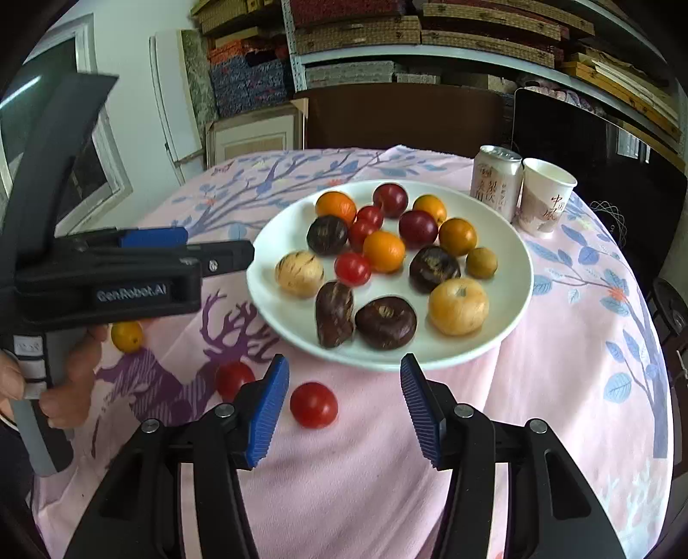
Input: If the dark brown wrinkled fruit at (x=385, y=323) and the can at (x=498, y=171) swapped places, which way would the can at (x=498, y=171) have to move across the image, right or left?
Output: left
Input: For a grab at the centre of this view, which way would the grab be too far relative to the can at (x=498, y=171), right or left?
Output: left
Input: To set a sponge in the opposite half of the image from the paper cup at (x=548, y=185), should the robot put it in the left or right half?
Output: left
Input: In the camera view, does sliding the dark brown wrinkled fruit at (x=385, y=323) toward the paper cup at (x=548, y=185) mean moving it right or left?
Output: right
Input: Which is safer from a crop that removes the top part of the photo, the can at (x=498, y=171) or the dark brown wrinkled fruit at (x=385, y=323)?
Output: the dark brown wrinkled fruit
